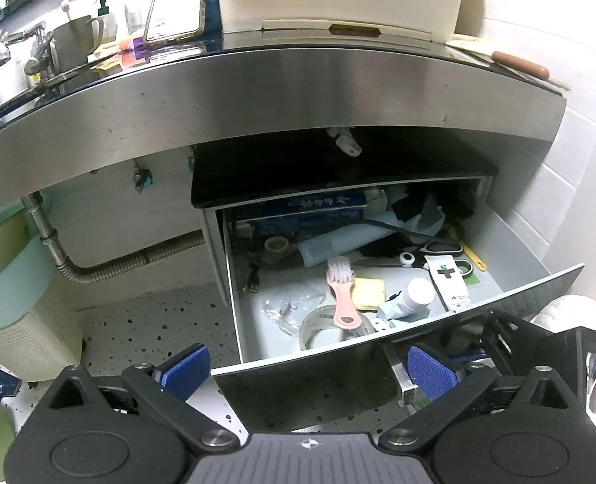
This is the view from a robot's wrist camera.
### Would the steel counter near (267, 94) be farther from the viewpoint than the rolled tube near (340, 243)?
No.

### How far is the surface at (334, 27) from where the picture was taken (metres)?
The surface at (334, 27) sits about 0.381m away.

### How far is the surface at (517, 113) to the steel counter near (267, 94) (metres)?
About 0.288m, straight-line.

### Check whether the distance from the camera to the surface at (198, 309) is below 0.4m.
No.

### 2m — is the surface at (68, 352) closer than that to the camera?
Yes.

### How much further from the camera does the surface at (222, 32) appear to be than the surface at (181, 427) (metres)?
By about 0.300m.

### What's the range from the camera to the surface at (517, 113) (metres)?
Approximately 0.280m.

